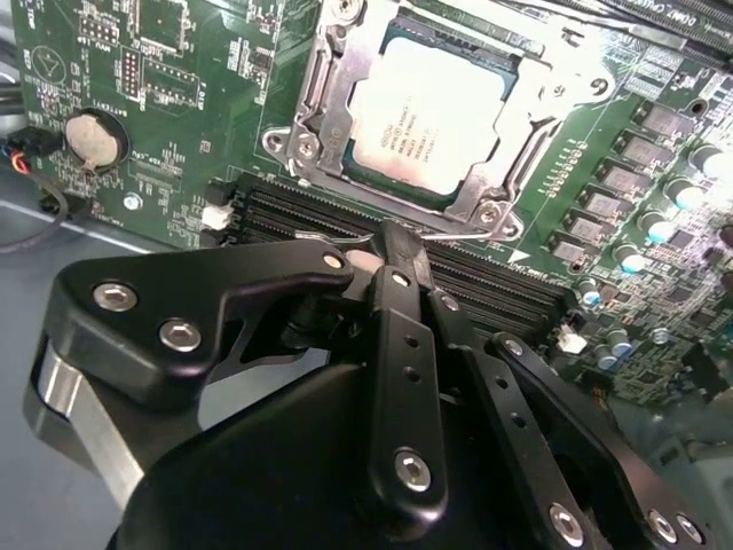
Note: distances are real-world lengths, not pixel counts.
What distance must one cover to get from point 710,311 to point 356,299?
0.162m

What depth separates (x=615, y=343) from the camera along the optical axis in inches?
7.56

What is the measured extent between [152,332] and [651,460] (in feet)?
0.665

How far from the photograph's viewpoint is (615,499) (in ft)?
0.284

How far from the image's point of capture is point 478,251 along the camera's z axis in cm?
18.4

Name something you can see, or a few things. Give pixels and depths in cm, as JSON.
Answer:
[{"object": "green motherboard", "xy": [173, 115], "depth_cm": 16.7}, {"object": "cpu", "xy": [426, 115], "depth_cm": 14.8}, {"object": "metal-framed socket", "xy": [315, 109], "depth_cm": 15.3}]

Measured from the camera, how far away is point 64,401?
73 millimetres

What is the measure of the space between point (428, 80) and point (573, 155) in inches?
2.27

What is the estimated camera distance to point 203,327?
7.6cm

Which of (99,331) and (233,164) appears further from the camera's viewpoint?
(233,164)

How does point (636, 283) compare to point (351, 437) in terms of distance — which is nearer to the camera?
point (351, 437)

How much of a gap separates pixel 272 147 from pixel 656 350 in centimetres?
18.6

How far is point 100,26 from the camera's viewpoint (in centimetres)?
15.2

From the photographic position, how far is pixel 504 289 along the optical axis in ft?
0.620

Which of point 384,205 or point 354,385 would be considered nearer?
point 354,385

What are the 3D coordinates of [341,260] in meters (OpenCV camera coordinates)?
(-0.006, -0.003, 0.117)

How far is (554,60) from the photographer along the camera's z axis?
13.8 cm

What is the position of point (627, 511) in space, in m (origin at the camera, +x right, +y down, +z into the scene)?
(0.049, 0.044, 0.083)
